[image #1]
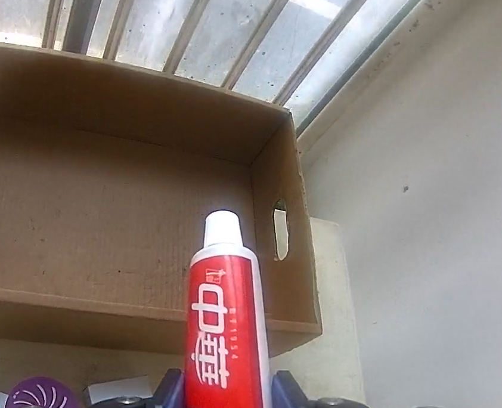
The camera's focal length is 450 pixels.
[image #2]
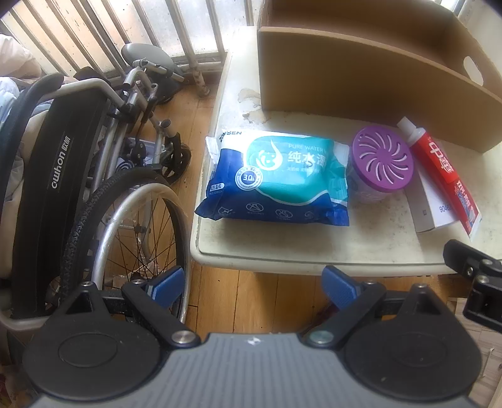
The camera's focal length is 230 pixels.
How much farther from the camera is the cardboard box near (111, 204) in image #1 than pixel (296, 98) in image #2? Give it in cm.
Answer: 28.2cm.
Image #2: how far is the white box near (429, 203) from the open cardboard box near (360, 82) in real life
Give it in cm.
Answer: 14.6cm.
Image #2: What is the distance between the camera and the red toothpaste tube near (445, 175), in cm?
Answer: 17.8cm.
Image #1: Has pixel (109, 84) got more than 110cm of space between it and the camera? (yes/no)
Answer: No.
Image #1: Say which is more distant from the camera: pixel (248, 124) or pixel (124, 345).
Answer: Pixel (248, 124).
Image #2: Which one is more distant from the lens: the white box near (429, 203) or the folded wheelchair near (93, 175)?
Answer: The folded wheelchair.
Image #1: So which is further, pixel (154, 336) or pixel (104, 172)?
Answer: Pixel (104, 172).
